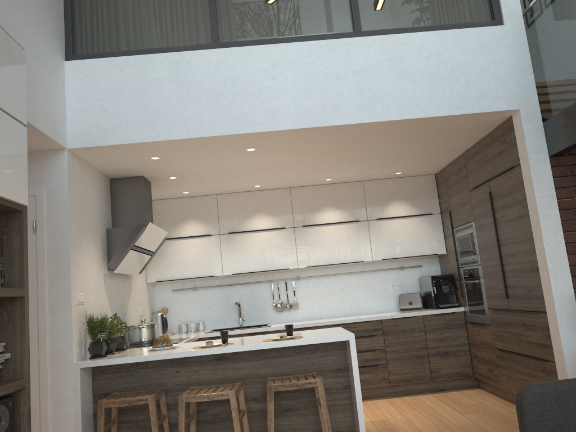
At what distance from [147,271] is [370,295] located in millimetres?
2622

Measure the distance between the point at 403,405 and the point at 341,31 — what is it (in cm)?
350

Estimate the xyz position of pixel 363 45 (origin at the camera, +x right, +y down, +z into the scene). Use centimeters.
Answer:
(59, -133, 390)

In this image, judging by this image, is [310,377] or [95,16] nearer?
[310,377]

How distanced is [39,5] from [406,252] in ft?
14.0

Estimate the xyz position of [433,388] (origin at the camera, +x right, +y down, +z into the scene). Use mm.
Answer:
(1543, 1829, 5293)

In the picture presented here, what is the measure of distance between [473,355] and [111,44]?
455 cm

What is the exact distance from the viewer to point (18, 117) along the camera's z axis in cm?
231

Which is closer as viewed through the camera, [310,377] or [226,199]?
[310,377]

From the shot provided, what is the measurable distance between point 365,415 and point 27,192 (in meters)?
3.56

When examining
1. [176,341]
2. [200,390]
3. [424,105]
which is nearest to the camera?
[200,390]

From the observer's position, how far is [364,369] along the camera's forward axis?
17.3ft

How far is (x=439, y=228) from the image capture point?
228 inches

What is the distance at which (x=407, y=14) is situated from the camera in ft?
13.1

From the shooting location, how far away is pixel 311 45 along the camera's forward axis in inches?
153

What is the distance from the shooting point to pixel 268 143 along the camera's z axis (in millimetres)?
4063

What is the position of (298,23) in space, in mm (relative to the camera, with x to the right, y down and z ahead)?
(83, -1527, 3965)

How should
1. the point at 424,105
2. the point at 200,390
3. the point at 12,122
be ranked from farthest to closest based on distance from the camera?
the point at 424,105 → the point at 200,390 → the point at 12,122

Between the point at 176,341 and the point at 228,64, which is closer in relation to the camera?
the point at 228,64

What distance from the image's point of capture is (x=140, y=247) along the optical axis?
4678 millimetres

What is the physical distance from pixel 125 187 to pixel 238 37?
1757 mm

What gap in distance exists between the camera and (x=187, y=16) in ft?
13.0

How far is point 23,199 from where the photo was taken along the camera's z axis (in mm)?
2280
